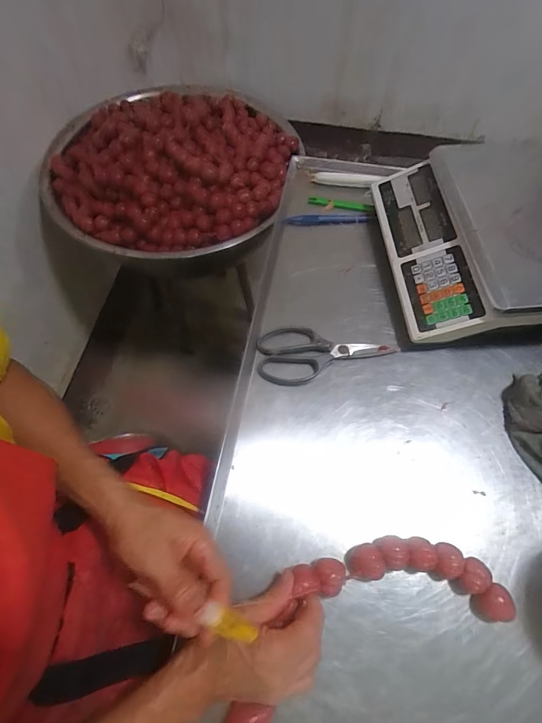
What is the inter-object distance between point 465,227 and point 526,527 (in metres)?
0.407

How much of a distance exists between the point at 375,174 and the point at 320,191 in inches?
4.21

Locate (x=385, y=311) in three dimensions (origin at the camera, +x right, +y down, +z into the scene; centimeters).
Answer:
(17.7, -7.7, 58.5)

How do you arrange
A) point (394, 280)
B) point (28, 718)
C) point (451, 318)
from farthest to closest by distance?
point (394, 280), point (451, 318), point (28, 718)

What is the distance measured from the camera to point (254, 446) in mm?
506

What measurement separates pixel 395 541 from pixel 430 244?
0.423 metres

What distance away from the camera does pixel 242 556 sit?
44.9 centimetres

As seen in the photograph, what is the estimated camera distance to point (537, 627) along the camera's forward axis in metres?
0.408

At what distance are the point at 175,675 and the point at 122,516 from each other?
15.0 centimetres

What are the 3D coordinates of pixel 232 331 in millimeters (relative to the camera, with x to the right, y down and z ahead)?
(-146, -114, 1413)

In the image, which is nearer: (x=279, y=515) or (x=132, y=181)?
(x=279, y=515)

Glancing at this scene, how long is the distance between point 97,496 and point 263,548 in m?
0.208

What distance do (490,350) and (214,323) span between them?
1.003 m

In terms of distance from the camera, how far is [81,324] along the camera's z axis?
3.687 feet

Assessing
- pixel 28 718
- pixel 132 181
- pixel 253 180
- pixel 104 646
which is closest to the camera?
pixel 28 718

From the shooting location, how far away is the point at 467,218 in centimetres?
54.5

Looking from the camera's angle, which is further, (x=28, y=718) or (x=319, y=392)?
(x=319, y=392)

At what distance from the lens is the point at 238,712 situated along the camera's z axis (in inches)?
14.49

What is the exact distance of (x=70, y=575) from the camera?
38.7cm

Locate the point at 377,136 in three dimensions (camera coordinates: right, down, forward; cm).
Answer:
(45.3, -95.6, 160.4)

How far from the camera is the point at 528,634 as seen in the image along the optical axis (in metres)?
0.412

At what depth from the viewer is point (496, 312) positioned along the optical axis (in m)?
0.502

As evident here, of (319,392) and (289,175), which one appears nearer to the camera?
(319,392)
